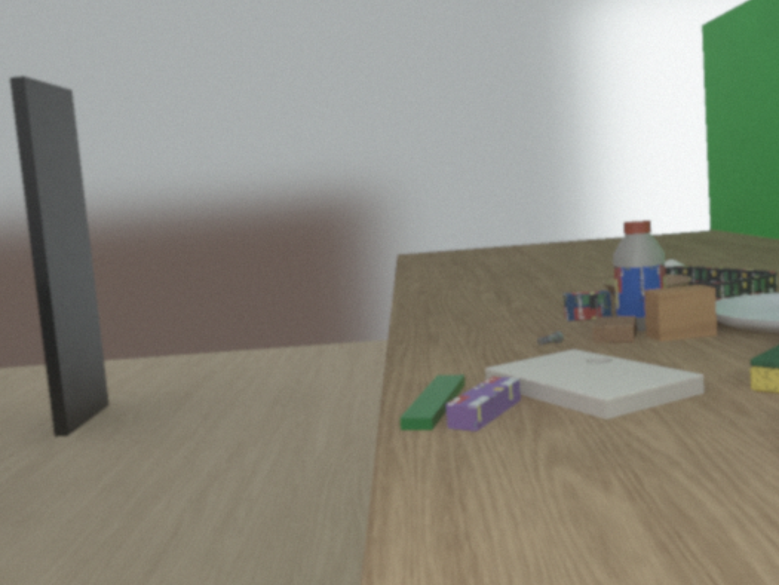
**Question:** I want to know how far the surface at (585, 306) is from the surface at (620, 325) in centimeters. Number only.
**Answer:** 14.6

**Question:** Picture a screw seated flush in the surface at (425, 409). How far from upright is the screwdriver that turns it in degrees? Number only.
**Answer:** 0

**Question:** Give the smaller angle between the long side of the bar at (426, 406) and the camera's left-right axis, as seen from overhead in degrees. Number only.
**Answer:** 75

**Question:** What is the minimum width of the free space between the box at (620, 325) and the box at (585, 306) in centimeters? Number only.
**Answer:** 8.4

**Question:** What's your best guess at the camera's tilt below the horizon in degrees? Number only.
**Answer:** 7

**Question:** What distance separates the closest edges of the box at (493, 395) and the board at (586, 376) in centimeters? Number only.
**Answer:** 1.3

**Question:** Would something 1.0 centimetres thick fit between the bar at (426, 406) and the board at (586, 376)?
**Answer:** yes

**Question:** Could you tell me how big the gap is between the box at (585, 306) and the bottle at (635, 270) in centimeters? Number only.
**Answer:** 3.9

